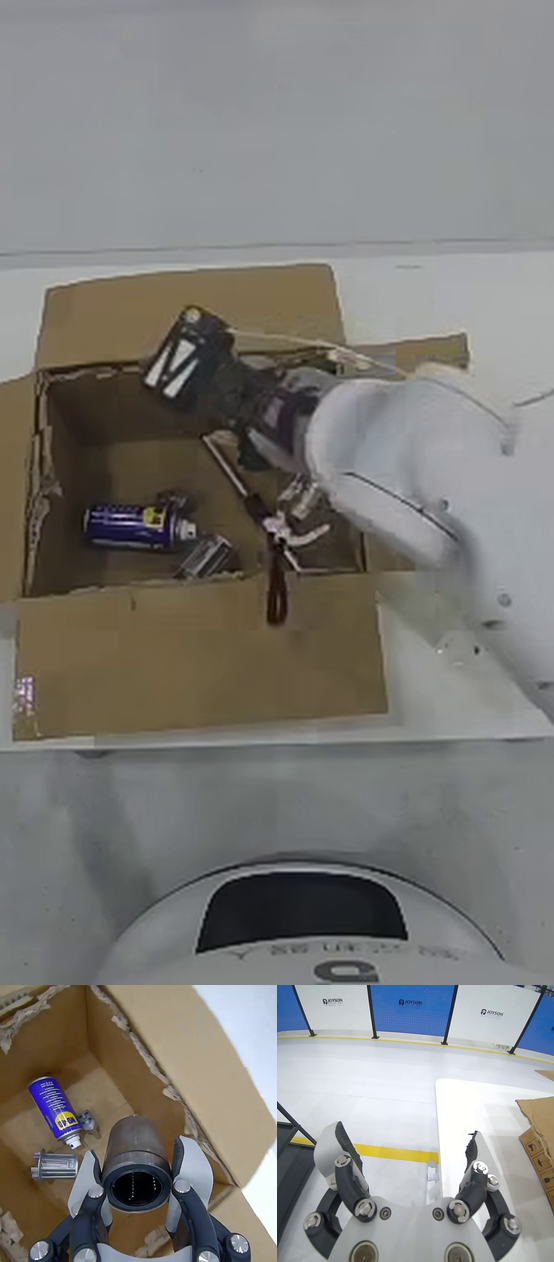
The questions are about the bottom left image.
(1) check: width of the blue spray can located at (x=54, y=1108) < 20 millimeters?
Solution: no
(2) Estimate the physical length of the blue spray can located at (x=54, y=1108) from the picture. Answer in millimetres. Leave out the unit.
Solution: 120
